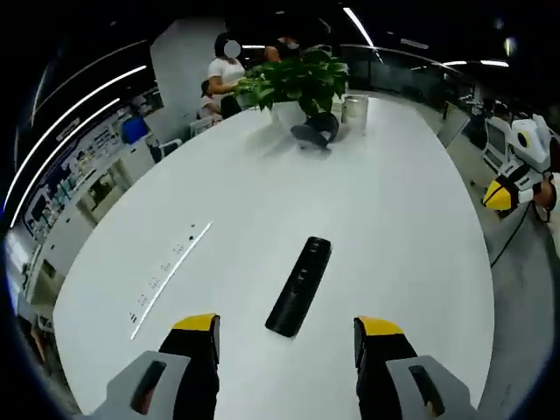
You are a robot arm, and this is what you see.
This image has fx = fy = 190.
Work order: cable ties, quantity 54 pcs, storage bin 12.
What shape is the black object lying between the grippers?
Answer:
It is long, narrow and roughly rectangular.
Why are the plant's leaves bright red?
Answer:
They aren't red; they're green.
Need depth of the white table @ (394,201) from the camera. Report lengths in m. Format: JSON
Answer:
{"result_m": 0.328}
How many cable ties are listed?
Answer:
The work order lists 54 pcs of cable ties.
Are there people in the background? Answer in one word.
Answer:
Yes
